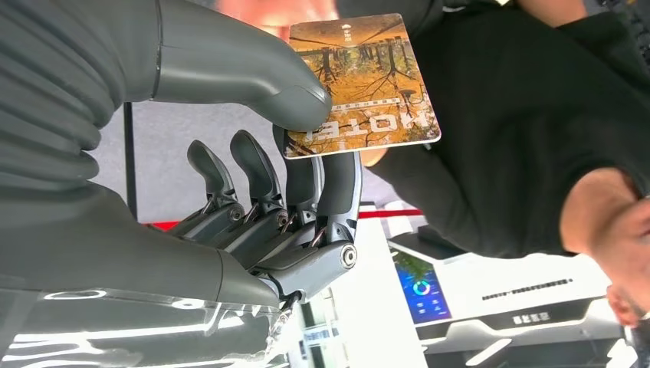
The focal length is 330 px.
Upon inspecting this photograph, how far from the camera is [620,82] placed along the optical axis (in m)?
0.520

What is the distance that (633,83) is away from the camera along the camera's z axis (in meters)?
0.523

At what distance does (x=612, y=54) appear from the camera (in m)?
0.535

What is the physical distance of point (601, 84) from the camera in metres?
0.521

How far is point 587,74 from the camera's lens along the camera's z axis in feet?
1.743

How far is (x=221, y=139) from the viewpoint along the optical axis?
6.385ft

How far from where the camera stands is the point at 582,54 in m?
0.548

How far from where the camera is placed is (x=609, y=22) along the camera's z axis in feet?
1.768
